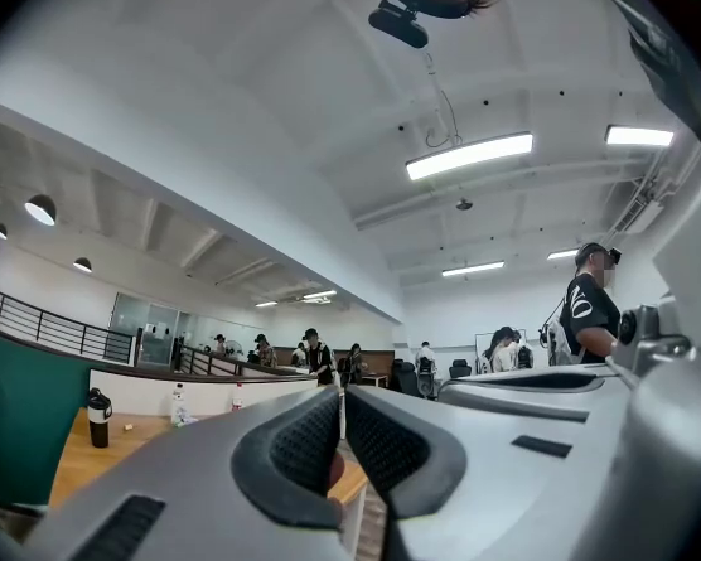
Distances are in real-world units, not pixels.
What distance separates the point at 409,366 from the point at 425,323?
2.15m

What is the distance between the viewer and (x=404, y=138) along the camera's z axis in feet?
6.39

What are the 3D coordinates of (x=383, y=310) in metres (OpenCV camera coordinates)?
(0.657, 0.587, 3.665)

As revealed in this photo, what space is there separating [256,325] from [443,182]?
6.25 meters

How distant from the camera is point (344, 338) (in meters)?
5.41

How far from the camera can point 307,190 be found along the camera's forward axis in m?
2.18

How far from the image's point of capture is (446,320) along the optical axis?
430.3cm

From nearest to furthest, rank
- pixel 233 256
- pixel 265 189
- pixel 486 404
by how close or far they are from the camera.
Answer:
pixel 486 404, pixel 265 189, pixel 233 256

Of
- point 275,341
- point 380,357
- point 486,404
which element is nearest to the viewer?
point 486,404

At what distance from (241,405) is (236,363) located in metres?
2.06

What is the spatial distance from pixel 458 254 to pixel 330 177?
9.839ft

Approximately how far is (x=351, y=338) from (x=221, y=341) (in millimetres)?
3687

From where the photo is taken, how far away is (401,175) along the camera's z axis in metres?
2.44

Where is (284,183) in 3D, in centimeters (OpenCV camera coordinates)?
(-68.9, -105.0, 185.5)

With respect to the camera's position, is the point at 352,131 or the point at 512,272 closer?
the point at 352,131

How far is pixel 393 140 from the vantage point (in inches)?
78.22

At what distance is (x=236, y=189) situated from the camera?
1.34 meters

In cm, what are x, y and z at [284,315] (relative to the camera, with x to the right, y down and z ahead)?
(-213.5, 113.4, 583.4)

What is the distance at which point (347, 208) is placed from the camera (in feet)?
9.90

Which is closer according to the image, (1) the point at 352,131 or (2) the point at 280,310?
(1) the point at 352,131

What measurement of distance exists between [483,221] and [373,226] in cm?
193.6

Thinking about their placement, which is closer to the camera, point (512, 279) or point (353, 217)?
point (353, 217)

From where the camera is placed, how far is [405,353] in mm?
4494
